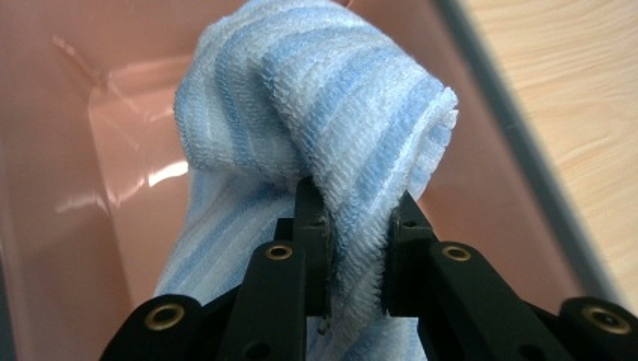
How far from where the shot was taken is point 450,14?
0.159 meters

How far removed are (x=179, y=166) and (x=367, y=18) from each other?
151 millimetres

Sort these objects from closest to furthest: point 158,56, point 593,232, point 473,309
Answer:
point 473,309 → point 158,56 → point 593,232

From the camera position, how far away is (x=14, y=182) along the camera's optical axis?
0.119 meters

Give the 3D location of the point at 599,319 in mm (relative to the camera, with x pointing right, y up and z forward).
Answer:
(48, -24, 55)

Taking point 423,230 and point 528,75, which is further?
point 528,75

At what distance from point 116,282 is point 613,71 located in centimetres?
41.2

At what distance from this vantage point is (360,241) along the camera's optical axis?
8.2cm

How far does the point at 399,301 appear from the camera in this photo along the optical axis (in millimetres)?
78

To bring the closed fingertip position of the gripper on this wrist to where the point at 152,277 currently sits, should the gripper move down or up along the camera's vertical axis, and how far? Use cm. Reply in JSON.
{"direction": "down", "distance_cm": 4.5}

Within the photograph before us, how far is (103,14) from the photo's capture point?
0.530 feet

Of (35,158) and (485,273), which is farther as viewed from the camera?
(35,158)

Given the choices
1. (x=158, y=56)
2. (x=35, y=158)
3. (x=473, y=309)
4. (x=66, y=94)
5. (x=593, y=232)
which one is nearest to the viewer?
(x=473, y=309)

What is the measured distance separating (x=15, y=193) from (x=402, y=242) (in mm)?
137

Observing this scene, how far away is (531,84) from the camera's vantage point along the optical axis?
26.5 centimetres

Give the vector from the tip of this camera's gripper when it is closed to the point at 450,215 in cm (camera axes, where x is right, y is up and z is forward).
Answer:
(7.1, -1.4, 8.7)

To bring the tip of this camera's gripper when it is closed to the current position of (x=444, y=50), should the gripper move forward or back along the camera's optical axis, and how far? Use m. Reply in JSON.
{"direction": "forward", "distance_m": 0.053}

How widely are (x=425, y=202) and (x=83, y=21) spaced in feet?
0.699

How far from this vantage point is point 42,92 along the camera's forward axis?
151 mm

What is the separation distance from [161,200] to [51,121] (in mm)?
63

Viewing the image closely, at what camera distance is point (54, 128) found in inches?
6.08

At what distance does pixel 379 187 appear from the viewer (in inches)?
3.25

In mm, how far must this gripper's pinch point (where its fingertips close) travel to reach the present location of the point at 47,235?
120

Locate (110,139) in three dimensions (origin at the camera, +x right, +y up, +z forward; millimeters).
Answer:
(-122, 24, 190)

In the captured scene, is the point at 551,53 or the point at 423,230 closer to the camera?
the point at 423,230

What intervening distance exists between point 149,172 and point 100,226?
0.126 ft

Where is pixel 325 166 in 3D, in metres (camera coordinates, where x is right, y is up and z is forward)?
(0.002, 0.004, 0.085)
